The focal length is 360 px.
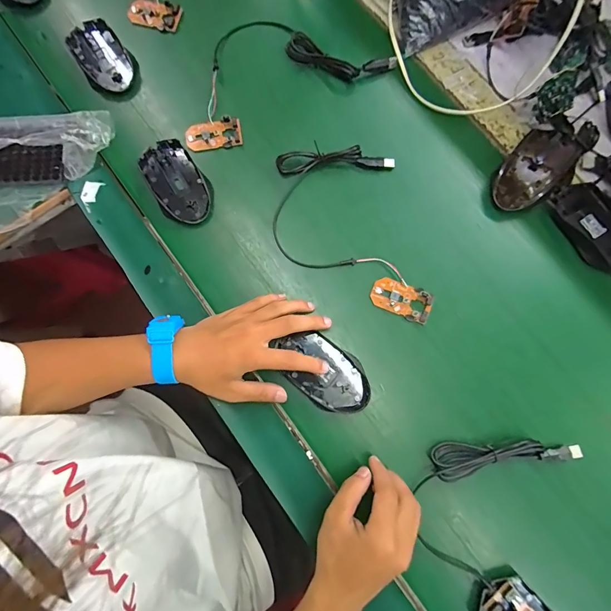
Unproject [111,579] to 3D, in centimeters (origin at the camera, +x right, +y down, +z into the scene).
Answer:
(-14.6, 20.6, 26.8)

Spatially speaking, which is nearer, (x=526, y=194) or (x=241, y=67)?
(x=526, y=194)

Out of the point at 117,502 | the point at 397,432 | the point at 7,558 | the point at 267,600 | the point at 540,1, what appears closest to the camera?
the point at 7,558

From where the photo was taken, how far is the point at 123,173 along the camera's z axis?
0.44 meters

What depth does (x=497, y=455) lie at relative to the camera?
36.8 cm

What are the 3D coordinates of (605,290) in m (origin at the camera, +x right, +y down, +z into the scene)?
(0.393, -0.019, 0.467)

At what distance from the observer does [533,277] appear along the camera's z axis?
0.46 metres

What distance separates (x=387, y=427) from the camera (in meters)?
0.39

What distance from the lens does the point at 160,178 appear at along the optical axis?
44.3cm

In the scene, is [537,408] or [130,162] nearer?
[537,408]

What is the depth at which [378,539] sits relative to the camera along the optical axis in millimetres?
298

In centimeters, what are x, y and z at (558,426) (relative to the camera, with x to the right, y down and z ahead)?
(28.0, 13.4, 39.3)

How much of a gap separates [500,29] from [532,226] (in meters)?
0.26

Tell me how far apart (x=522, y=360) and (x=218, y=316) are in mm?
354

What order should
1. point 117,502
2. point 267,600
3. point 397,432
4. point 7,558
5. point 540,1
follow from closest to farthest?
point 7,558, point 117,502, point 397,432, point 540,1, point 267,600

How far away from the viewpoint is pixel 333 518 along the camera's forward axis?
1.061ft

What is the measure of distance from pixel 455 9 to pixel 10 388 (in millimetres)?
644

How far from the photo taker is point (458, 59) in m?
0.47

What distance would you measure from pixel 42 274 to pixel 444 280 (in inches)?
38.19

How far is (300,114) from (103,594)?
0.52m

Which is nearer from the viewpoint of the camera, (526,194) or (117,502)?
(117,502)

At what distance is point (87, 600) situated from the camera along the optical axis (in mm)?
239

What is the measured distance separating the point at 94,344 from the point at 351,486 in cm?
29.4
